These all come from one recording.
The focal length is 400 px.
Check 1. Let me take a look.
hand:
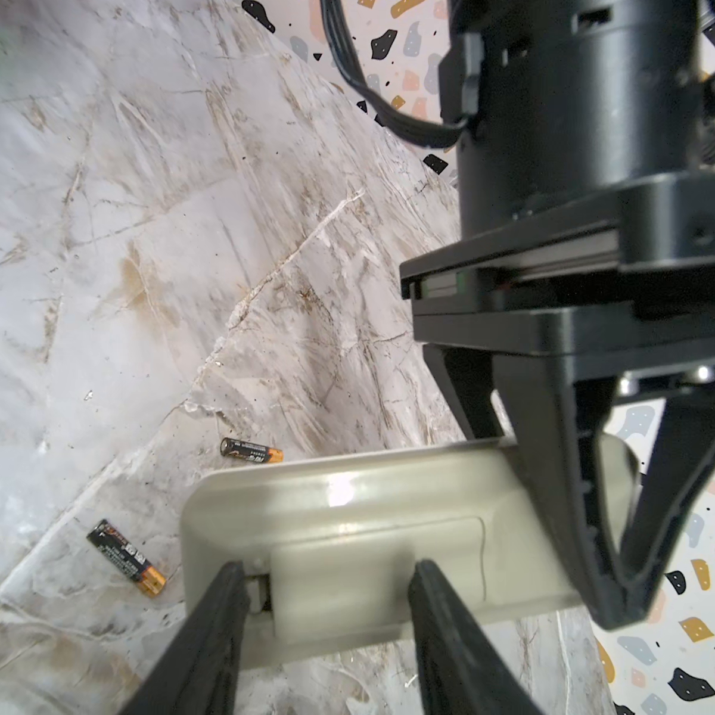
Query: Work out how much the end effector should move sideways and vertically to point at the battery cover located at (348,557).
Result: Right: 6mm and up: 1mm.
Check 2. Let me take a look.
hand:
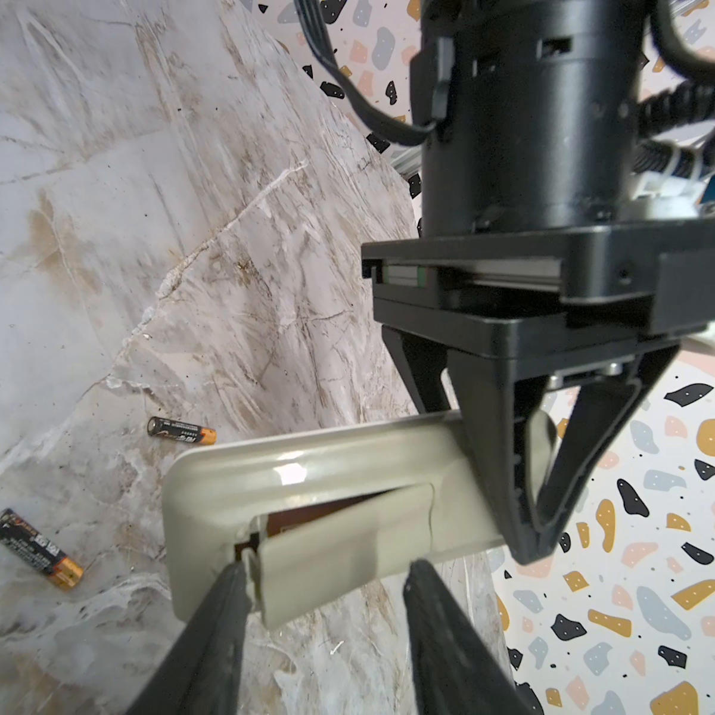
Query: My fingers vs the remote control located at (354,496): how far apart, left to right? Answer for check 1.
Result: Right: 8mm.
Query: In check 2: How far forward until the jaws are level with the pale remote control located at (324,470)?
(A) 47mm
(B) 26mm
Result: (B) 26mm
